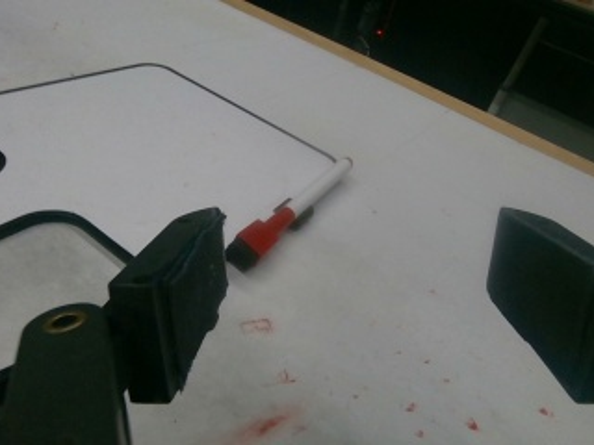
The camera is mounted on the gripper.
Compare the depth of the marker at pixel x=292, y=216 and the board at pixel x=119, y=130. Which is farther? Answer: board
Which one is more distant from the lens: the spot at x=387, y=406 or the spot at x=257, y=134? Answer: spot at x=257, y=134
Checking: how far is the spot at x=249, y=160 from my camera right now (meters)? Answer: 0.275
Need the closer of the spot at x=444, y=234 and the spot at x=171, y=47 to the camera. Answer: spot at x=444, y=234
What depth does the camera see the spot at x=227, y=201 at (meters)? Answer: 0.239
